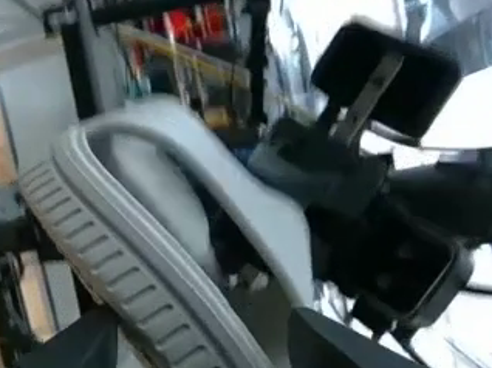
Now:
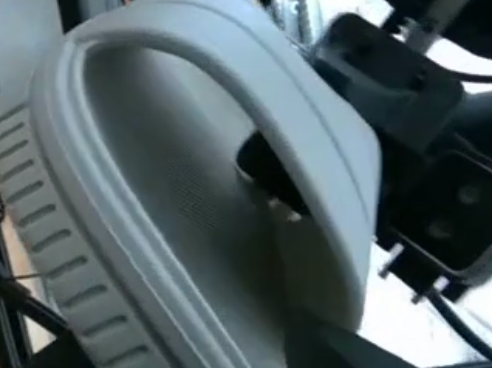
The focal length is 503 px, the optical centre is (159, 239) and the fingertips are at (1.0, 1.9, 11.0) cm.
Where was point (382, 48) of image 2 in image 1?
[314, 141]
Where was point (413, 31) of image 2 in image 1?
[344, 120]
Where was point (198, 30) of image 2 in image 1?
[169, 131]
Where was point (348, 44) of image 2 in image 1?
[289, 137]
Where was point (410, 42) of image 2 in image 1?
[340, 131]
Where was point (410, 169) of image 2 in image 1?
[351, 233]
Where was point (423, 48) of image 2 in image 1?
[351, 135]
